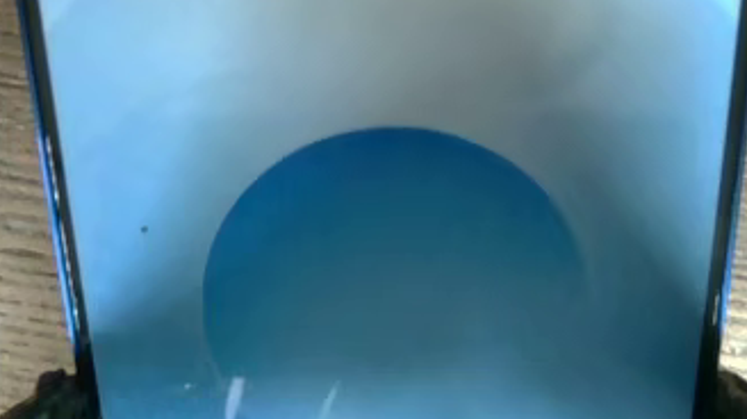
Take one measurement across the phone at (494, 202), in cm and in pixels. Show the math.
Real size ≈ 7.3 cm
Edge pixels: (51, 202), (734, 202)
Size in the image = 734 - 51 = 683 px
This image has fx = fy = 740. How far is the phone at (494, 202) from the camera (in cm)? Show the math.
Depth = focal length × real size / size in the image = 740 × 7.3 / 683 = 7.9 cm
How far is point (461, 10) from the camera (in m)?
0.07
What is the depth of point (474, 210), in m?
0.08
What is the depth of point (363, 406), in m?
0.09
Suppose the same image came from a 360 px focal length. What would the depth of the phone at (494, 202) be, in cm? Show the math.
Depth = focal length × real size / size in the image = 360 × 7.3 / 683 = 3.8 cm
